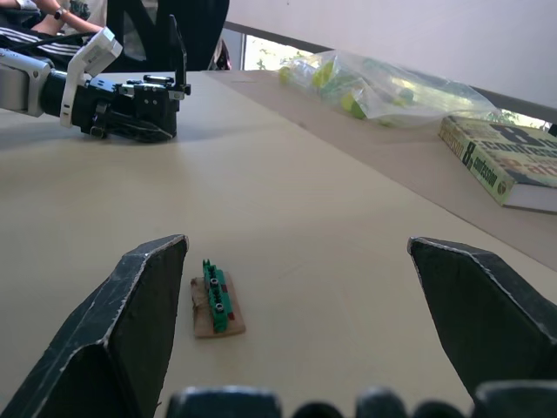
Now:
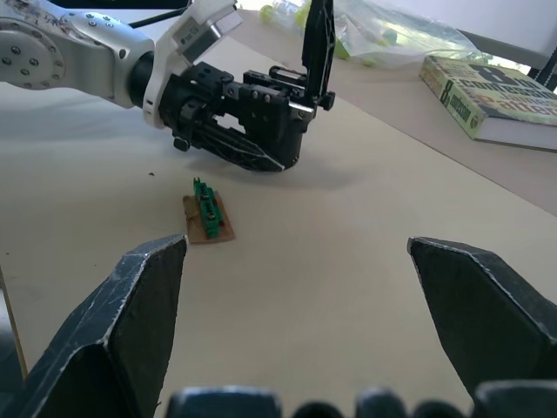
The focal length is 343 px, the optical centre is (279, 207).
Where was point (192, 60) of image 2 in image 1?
moved
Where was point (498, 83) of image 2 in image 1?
[522, 144]
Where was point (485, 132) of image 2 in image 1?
[514, 199]
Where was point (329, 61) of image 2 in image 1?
moved
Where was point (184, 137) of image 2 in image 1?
moved
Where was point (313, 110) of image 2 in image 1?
moved
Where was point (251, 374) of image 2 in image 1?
out of view
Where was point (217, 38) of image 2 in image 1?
moved
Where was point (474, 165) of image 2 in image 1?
[506, 237]
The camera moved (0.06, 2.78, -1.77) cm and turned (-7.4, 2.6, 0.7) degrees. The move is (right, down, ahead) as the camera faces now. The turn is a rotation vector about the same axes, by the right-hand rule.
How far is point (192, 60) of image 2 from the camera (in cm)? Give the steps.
Match in image 1: it moved, so can't triangulate
Estimated depth ≈ 25.6 cm
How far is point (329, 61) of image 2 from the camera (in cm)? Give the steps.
Match in image 1: it moved, so can't triangulate
Estimated depth ≈ 24.4 cm
